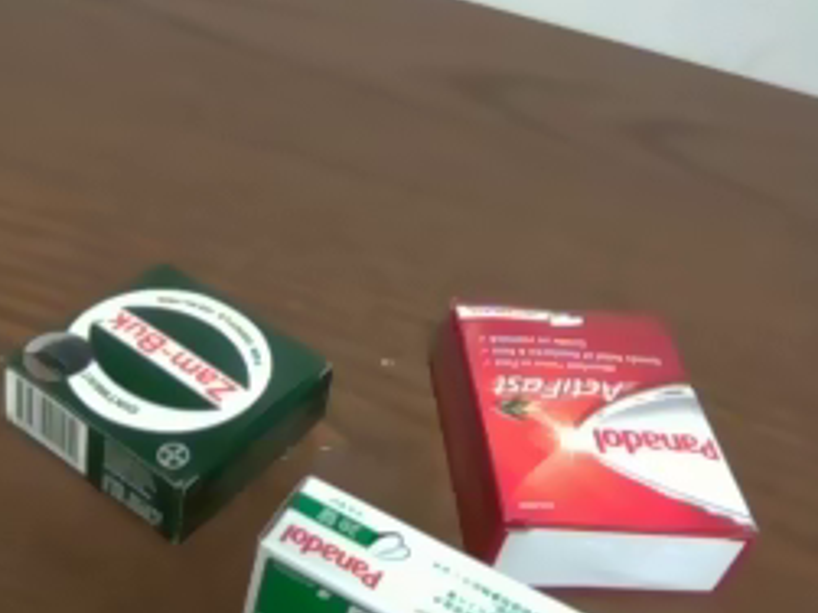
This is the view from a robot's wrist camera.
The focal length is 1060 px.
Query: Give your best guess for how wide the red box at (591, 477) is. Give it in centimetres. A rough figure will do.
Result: 8
